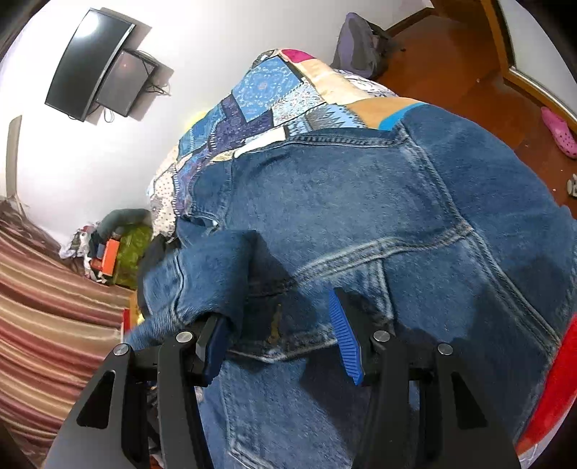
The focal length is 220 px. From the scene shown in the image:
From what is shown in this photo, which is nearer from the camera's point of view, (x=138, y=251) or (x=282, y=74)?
(x=282, y=74)

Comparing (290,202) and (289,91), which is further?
(289,91)

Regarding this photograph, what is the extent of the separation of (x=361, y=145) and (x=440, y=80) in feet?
3.553

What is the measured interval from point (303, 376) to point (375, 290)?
0.207ft

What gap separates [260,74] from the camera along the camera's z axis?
544 millimetres

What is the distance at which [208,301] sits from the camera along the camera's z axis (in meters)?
0.103

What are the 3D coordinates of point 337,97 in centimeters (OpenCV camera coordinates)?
(11.7, -30.0, 39.2)

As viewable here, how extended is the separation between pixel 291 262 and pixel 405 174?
0.103 m

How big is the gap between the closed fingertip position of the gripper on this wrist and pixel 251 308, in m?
0.032

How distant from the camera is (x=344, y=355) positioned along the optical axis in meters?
0.077

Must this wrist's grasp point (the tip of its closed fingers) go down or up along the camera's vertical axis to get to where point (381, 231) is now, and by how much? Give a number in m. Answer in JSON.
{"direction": "up", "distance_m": 0.041}

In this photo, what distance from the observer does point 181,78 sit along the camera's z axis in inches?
38.74

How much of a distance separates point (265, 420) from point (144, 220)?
1952 mm

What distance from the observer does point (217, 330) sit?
87 millimetres

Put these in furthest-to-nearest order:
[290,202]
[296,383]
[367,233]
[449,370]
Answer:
[290,202] > [367,233] > [296,383] > [449,370]

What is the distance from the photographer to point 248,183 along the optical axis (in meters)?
0.256

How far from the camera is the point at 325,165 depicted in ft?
0.632

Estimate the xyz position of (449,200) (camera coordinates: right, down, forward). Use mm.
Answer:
(107, -25, 110)

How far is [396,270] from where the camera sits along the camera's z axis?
11.4 cm

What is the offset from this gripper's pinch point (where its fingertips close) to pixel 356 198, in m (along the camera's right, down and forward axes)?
(0.054, -0.066, 0.026)

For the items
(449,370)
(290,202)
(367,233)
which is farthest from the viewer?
(290,202)

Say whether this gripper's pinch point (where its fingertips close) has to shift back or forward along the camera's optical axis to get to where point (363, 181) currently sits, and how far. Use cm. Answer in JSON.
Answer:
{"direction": "forward", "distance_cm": 2.6}

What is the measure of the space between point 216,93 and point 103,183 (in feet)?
3.633

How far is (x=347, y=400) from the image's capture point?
0.089 m

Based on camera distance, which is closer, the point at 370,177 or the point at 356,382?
the point at 356,382

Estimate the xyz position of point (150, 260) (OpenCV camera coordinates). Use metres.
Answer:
(-0.372, 0.061, 0.552)

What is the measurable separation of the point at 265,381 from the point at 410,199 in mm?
149
